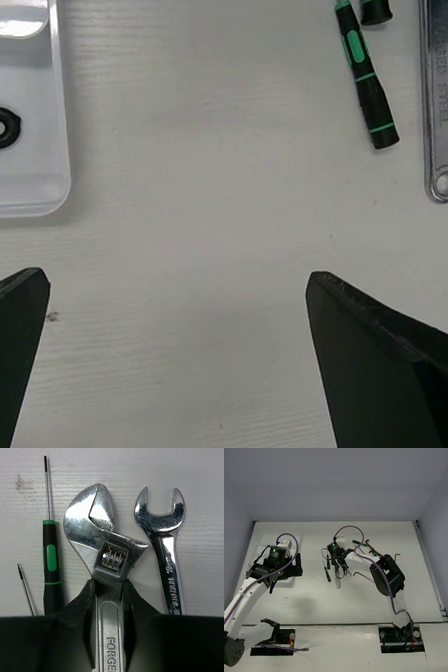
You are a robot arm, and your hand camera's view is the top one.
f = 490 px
For alignment with the white tray @ [60, 105], what lateral step should the arm take? Write numbers in words.
Eight centimetres to the left
What's the camera depth reading for the white tray @ [60, 105]? Write numbers in words.
Twenty-nine centimetres
